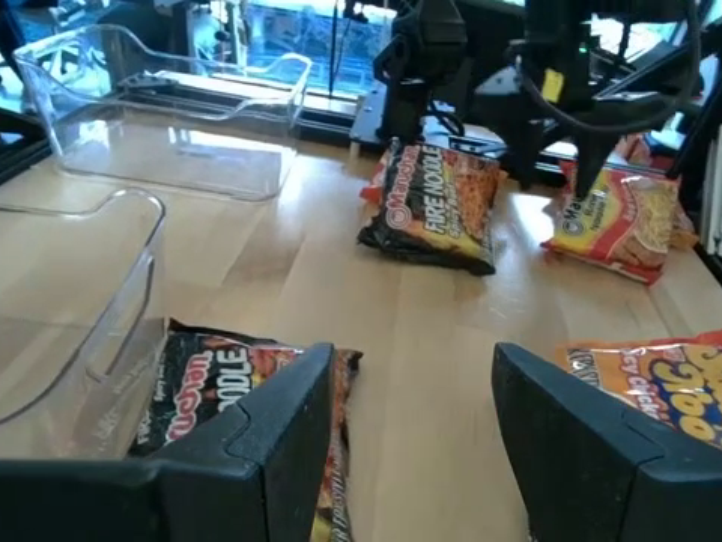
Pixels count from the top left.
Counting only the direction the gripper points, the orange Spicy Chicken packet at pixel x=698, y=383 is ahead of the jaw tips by 12.3 cm.
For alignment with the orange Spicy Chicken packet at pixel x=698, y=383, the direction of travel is right.
